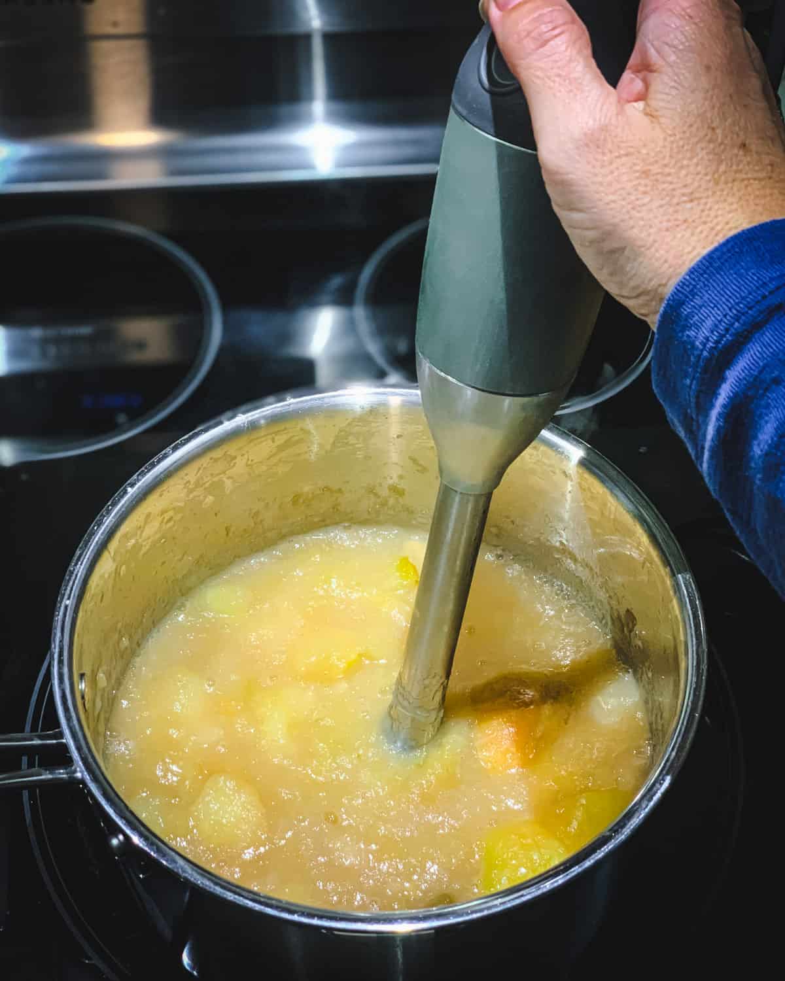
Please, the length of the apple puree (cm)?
19.0
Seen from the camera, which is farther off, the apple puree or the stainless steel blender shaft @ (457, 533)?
apple puree
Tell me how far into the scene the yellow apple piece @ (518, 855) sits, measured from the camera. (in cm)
53.9
